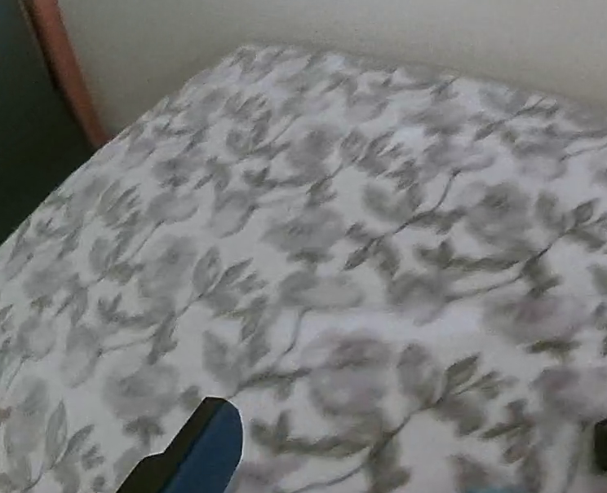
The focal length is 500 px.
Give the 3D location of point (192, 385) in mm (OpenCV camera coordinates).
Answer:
(-87, 102, 361)

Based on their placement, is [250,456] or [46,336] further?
[46,336]

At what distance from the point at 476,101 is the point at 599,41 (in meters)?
0.156

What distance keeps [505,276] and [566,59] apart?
0.299 meters

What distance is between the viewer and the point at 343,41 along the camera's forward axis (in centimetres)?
67.9

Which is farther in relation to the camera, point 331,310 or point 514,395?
point 331,310

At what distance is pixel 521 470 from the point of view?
0.256 m

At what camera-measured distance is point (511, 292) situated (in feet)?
1.119

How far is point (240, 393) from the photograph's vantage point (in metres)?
0.346

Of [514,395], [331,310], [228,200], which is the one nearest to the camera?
[514,395]

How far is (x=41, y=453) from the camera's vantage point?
1.163 feet

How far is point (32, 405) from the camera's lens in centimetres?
39.0

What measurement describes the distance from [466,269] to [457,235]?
0.037m

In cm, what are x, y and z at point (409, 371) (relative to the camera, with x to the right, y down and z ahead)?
(6.9, 8.4, 32.2)

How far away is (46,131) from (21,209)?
0.778 feet

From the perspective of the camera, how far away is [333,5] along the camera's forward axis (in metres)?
0.648

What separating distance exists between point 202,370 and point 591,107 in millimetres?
469

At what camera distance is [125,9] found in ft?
3.326

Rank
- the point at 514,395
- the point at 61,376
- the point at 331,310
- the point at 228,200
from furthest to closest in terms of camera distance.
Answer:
the point at 228,200 > the point at 61,376 > the point at 331,310 > the point at 514,395

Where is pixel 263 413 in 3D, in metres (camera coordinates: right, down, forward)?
(-0.031, 0.113, 0.331)

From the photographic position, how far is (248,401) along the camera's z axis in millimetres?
340

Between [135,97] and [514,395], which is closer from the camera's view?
[514,395]

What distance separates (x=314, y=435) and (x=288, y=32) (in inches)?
24.53
